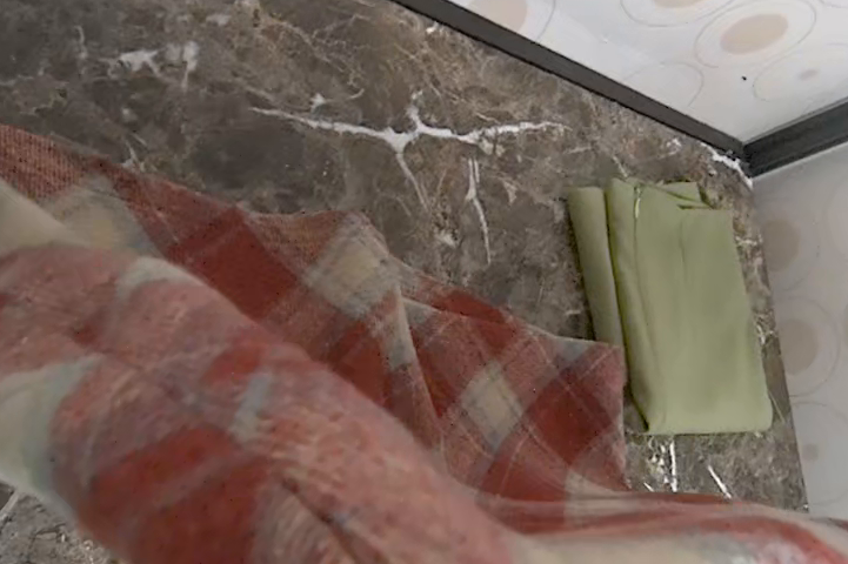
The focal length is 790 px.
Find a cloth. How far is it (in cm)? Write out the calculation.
Location: (665, 287)
Opposite edges: (645, 185), (695, 432)
Apparent span = √((695 − 645)² + (432 − 185)²) = 252 px
Physical span ≈ 18.8 cm
Depth = focal length × physical span / apparent span = 790 × 18.8 / 252 = 58.9 cm
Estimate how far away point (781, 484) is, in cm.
76.0
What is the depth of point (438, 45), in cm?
55.0
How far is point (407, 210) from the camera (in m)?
0.496
